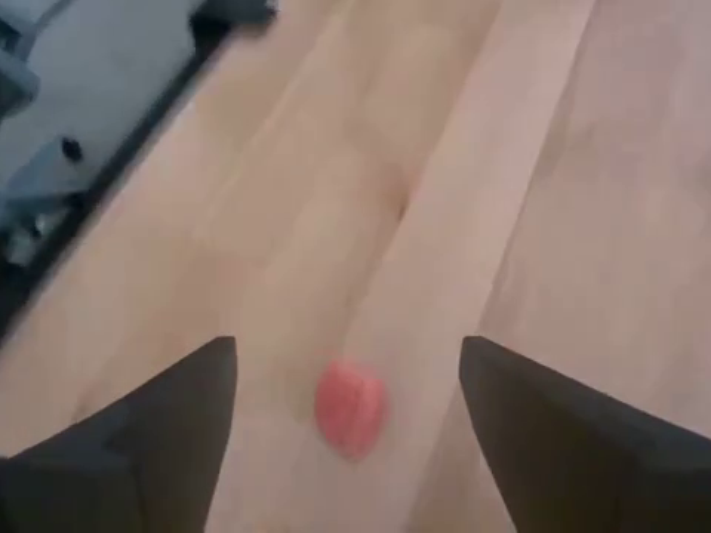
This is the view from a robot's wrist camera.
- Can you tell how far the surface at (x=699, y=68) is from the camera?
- 9.8 inches
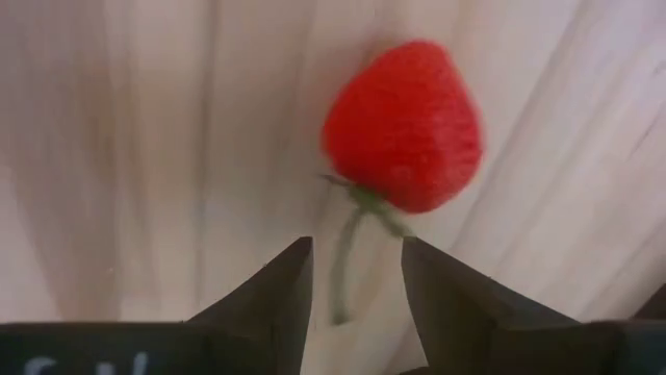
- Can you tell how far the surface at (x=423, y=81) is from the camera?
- 3.1 inches
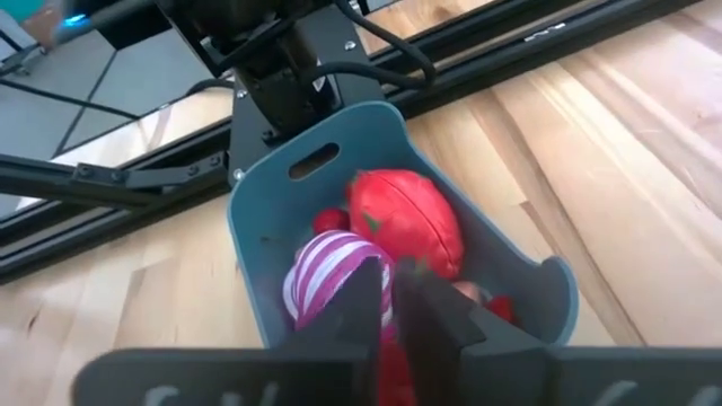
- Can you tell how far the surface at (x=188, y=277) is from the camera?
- 10.1 inches
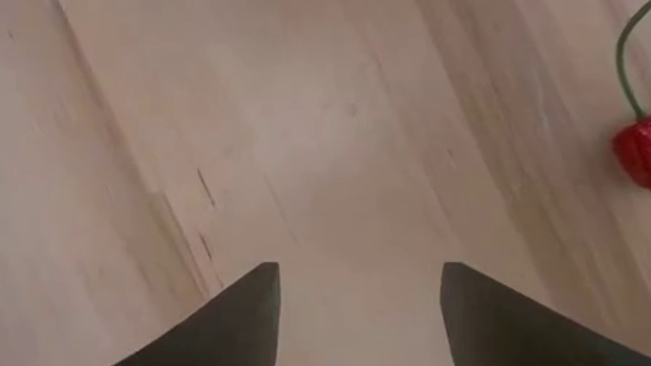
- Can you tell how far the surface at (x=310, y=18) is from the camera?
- 6.2 inches
